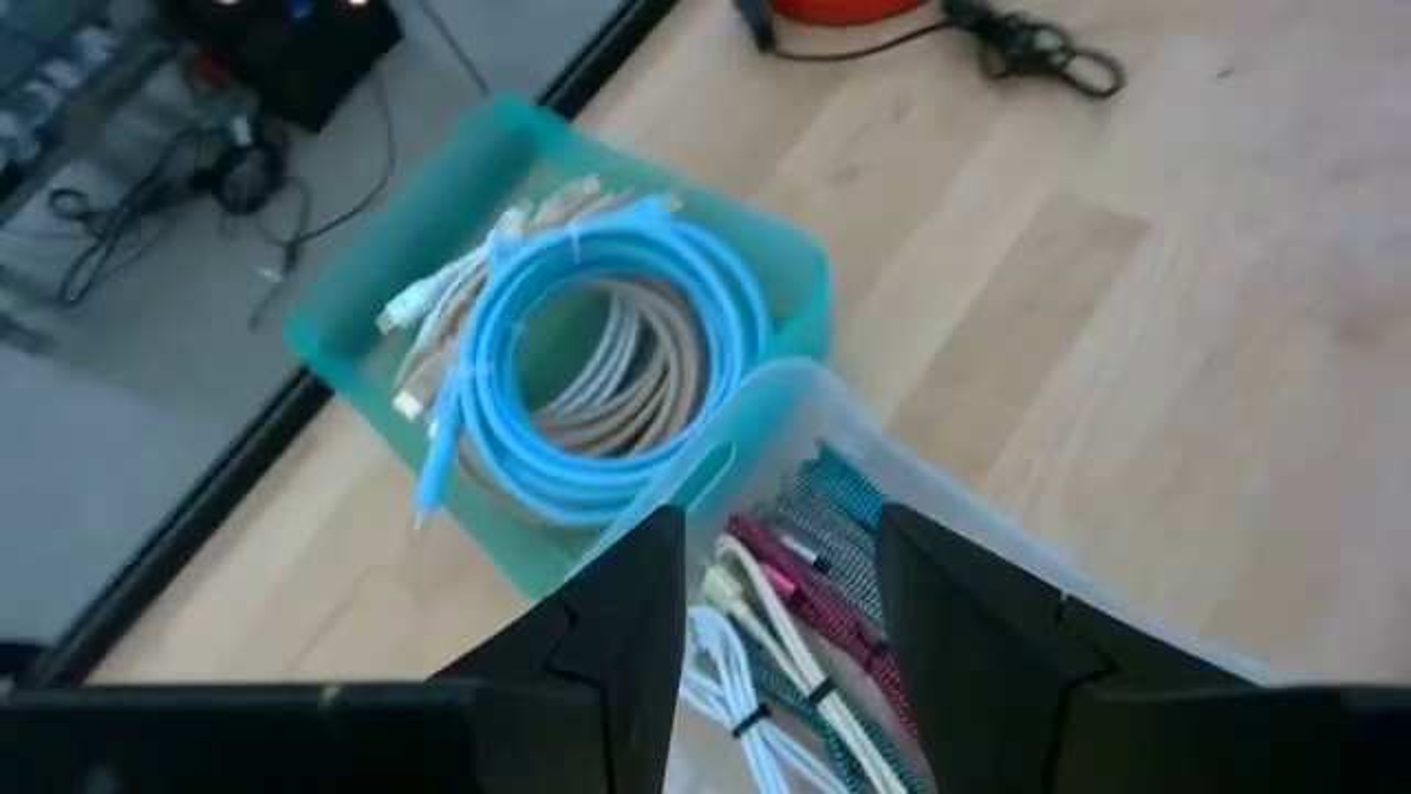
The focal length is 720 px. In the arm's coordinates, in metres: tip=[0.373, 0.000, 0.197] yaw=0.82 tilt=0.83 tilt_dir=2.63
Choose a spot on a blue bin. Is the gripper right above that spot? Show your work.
Blue bin: pixel (353, 331)
Going straight down, the gripper lands at: (865, 661)
Gap right in the image ~ -0.284 m
Gap up in the image ~ 0.196 m
Image right, in the arm's axes = (cos(yaw), sin(yaw)) = (cos(0.82), sin(0.82)) = (0.682, 0.731)
Image up, in the arm's axes = (-sin(yaw), cos(yaw)) = (-0.731, 0.682)
Move = gap right * image right + gap up * image up = -0.284 * (0.682, 0.731) + 0.196 * (-0.731, 0.682) = (-0.337, -0.074) m
Goal = tip + move = (0.373, 0.000) + (-0.337, -0.074) = (0.036, -0.074) m
Distance to move = sqrt((-0.337)**2 + (-0.074)**2) = 0.345 m
Lined up (within 0.02 m)? 0.345 >= 0.02, so no
